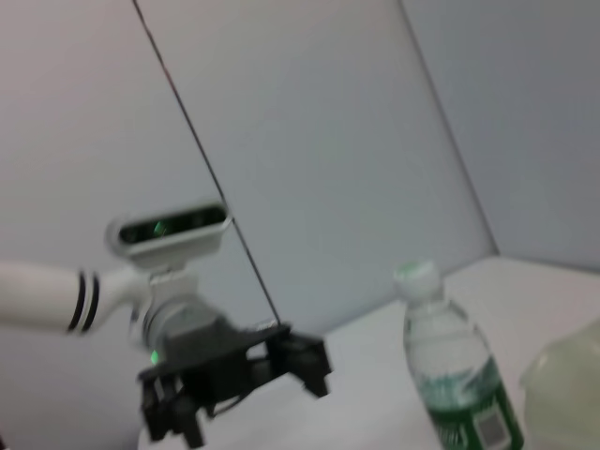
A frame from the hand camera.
Operator: Estimate the distance from the camera to the spot at (428, 18). (in cm)
Robot: Maybe 79.4 centimetres.
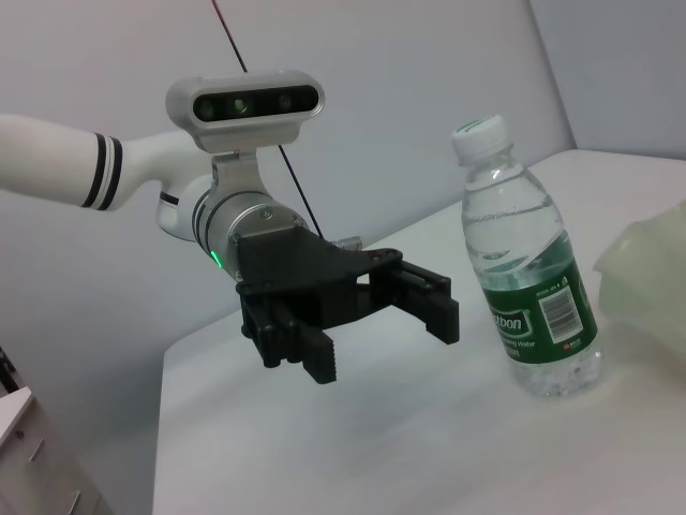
Operator: Estimate the distance from the camera to the spot at (617, 460). (in cm)
Robot: Maybe 34.8 centimetres.
